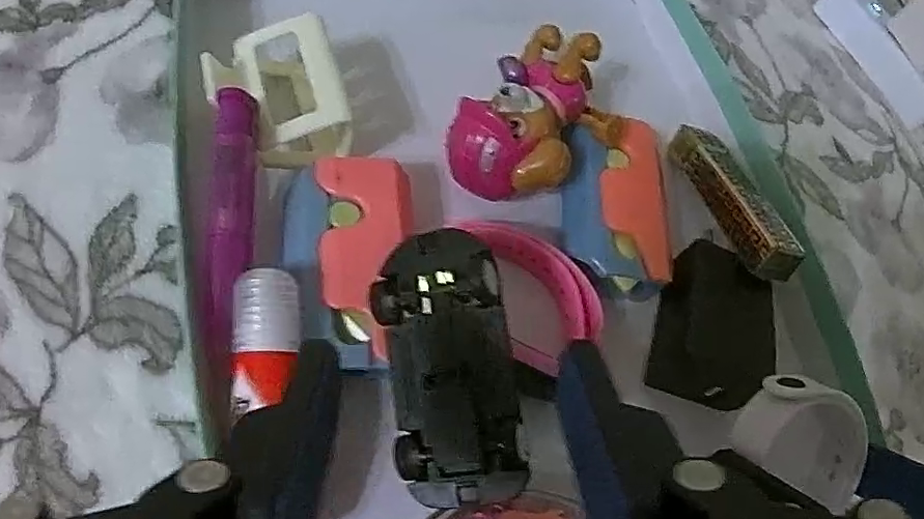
**How long is the car from one end to the other in millimeters? Digits only.**
74

